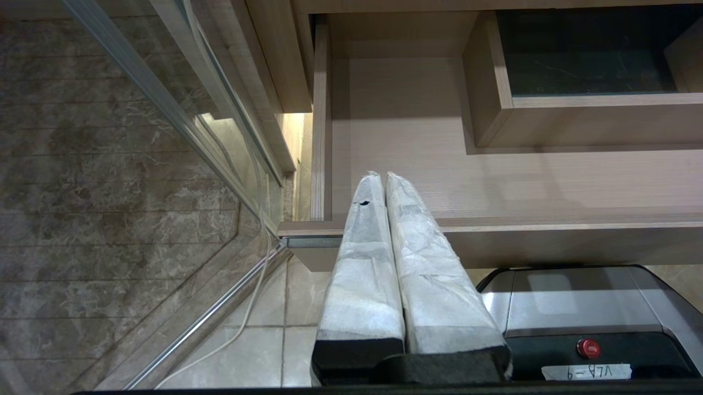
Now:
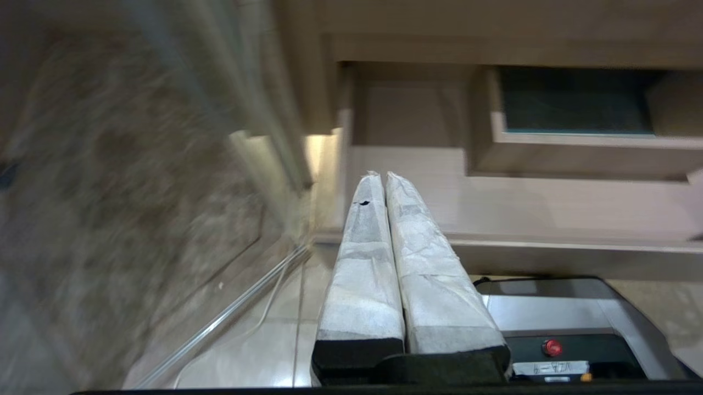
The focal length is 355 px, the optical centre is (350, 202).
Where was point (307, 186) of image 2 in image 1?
[287, 175]
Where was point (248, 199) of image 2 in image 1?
[223, 192]
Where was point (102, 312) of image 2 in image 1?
[59, 330]
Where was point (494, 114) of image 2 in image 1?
[498, 73]
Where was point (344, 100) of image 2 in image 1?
[320, 63]
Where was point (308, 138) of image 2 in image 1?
[284, 117]
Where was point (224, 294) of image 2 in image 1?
[198, 300]
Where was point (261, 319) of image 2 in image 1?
[241, 326]
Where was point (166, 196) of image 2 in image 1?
[130, 194]
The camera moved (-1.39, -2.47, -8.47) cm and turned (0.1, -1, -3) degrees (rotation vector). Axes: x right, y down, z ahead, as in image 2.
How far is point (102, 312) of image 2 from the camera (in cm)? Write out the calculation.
Same point in image 1: (59, 330)
Lens distortion: small
With the camera's turn undone = (59, 330) rotated by (-0.1, 1, 3) degrees = (63, 314)
Disparity in x = 63 - 102 = -39 px
Pixels from centre = 63 - 350 = -287 px
Depth = (focal length * move right - pixels from centre * move ahead) / disparity = (355 * (-1.39) - (-287) * (-8.47)) / (-39) = (-493.45 - 2430.89) / (-39) = -2924.34 / (-39) = 75.0 cm
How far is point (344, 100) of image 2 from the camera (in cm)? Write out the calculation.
Same point in image 1: (320, 63)
Lens distortion: small
With the camera's turn undone = (320, 63) rotated by (-0.1, 1, 3) degrees = (334, 63)
Disparity in y = 63 - 100 = -37 px
Pixels from centre = 63 - 202 = -139 px
Depth = (focal length * move down - pixels from centre * move ahead) / disparity = (355 * (-2.47) - (-139) * (-8.47)) / (-37) = (-876.85 - 1177.33) / (-37) = -2054.18 / (-37) = 55.5 cm
